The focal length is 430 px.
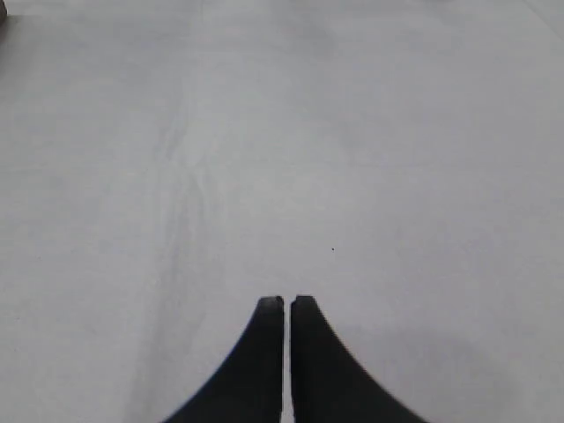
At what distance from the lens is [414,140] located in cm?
33.4

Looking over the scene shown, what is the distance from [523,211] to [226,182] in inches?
7.87

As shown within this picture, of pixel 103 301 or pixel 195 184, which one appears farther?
pixel 195 184

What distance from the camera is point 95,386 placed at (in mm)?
201

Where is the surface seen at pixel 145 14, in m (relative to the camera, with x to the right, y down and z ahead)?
(-0.144, -0.183, 0.446)

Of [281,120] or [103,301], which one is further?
[281,120]

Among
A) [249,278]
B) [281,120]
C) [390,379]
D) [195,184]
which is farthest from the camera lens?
[281,120]

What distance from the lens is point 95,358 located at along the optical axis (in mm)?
210

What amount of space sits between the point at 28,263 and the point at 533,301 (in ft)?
0.94

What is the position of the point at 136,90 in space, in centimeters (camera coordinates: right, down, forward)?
(-12.4, -8.4, 35.8)

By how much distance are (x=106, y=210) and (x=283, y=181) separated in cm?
11.6

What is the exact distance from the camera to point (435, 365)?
0.712ft

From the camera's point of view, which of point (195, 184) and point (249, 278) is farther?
point (195, 184)

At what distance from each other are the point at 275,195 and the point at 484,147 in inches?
6.66

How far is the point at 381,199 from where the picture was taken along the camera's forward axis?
0.29m

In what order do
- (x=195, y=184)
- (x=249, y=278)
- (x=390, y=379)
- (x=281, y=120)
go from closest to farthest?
(x=390, y=379)
(x=249, y=278)
(x=195, y=184)
(x=281, y=120)

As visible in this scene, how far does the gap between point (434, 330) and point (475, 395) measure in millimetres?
34

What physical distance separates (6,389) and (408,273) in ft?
0.69

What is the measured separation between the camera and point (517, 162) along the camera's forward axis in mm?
322

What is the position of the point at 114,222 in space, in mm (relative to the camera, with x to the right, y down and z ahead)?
(-106, 19, 266)

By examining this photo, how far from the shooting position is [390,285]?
0.25 m

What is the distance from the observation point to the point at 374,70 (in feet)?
1.31

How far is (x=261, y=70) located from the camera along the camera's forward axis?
1.274 feet
